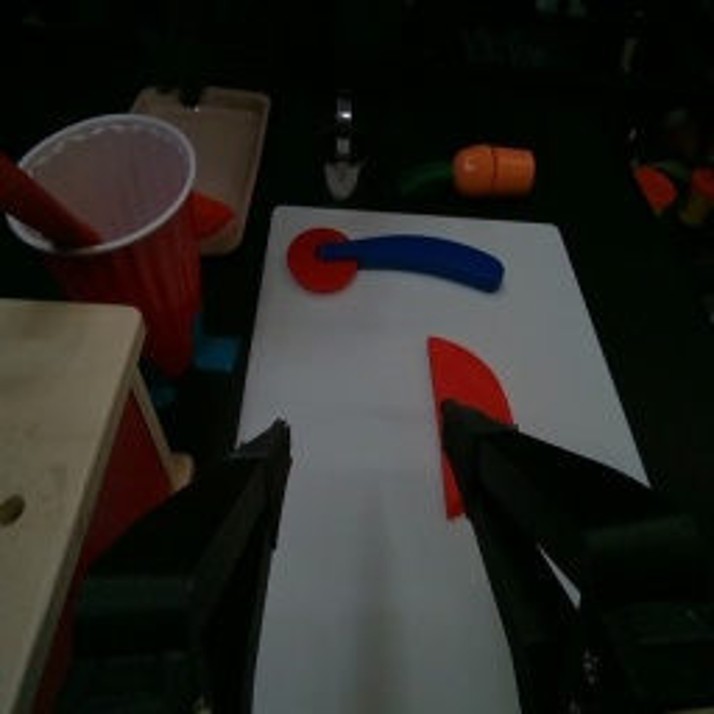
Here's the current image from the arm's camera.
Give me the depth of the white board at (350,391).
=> 30.6 cm
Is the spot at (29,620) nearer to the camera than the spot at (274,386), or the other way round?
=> The spot at (29,620)
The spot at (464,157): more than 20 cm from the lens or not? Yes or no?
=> Yes
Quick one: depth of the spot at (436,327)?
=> 33.7 cm
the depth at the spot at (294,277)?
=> 35.3 cm
